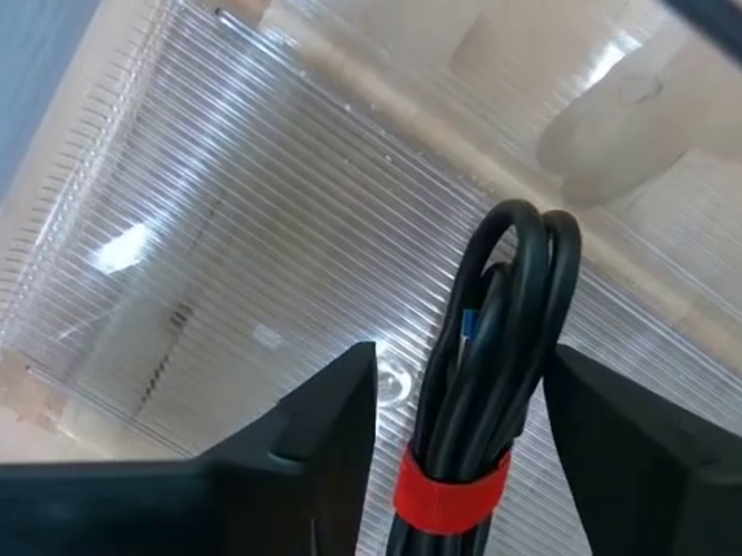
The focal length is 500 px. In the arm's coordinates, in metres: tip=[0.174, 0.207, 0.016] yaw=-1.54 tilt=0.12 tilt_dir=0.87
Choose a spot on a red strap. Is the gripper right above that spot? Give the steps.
Red strap: pixel (453, 491)
Going straight down, the gripper lands at: (474, 369)
Gap right in the picture ≈ -0.004 m
Gap up in the picture ≈ -0.023 m
Picture right, in the arm's axes = (cos(yaw), sin(yaw)) = (cos(-1.54), sin(-1.54)) = (0.031, -1.000)
Picture up, in the arm's axes = (-sin(yaw), cos(yaw)) = (1.000, 0.031)
Move = gap right × picture right + gap up × picture up = -0.004 × (0.031, -1.000) + (-0.023) × (1.000, 0.031) = (-0.023, 0.003) m
Goal = tip + move = (0.174, 0.207) + (-0.023, 0.003) = (0.151, 0.210) m
Distance to move = √((-0.023)² + 0.003²) = 0.023 m
Lined up (within 0.02 m)? 0.023 ≥ 0.02, so no
